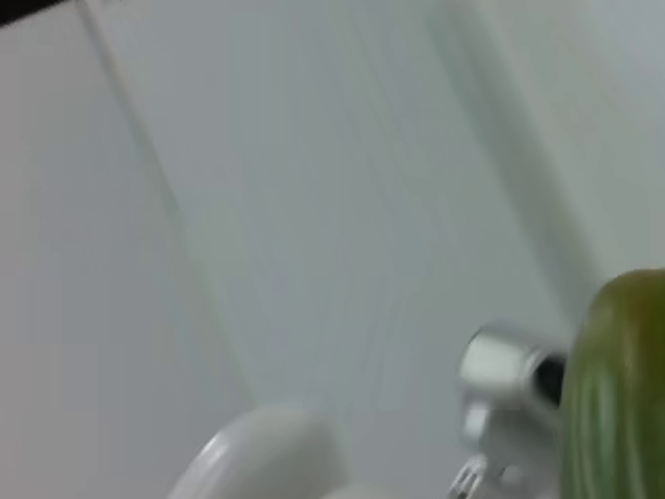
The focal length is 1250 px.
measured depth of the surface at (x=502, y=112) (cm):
131.3
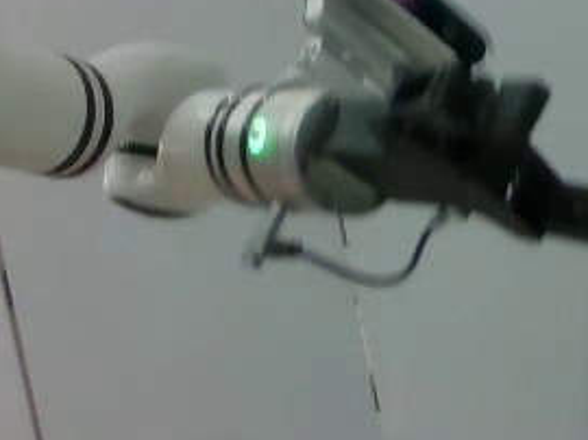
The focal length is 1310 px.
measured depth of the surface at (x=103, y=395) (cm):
143.6
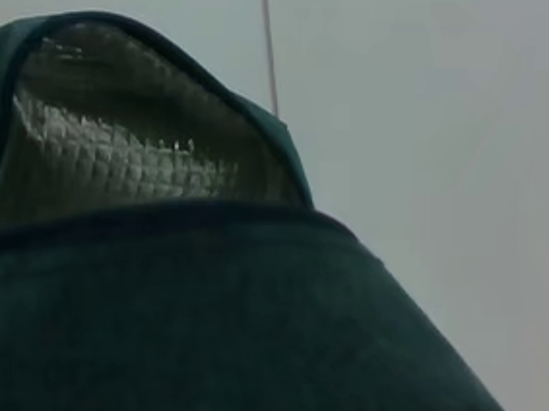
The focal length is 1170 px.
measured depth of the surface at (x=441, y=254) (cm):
54.3
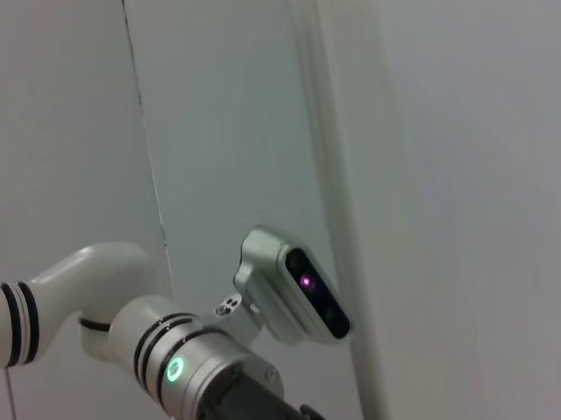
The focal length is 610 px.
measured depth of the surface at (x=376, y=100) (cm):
91.9
